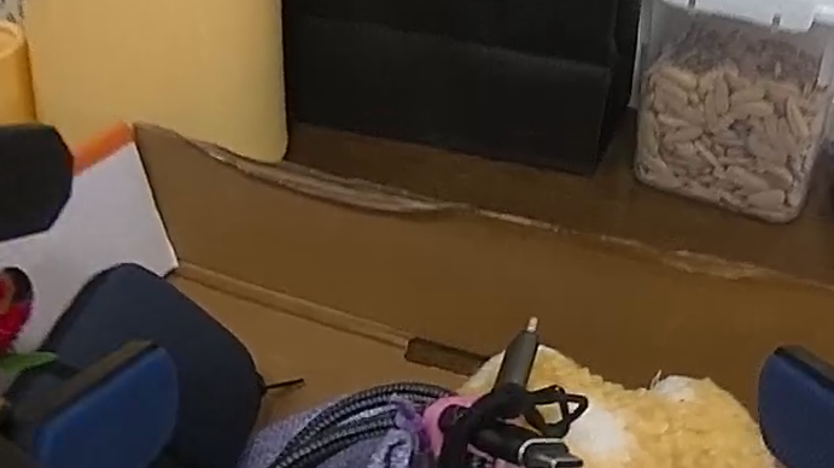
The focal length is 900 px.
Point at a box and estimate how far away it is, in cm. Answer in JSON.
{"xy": [746, 23], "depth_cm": 42.5}
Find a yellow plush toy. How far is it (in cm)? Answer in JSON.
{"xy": [680, 448], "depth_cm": 22.7}
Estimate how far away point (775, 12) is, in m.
0.408
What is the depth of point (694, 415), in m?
0.239
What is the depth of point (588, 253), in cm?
30.5
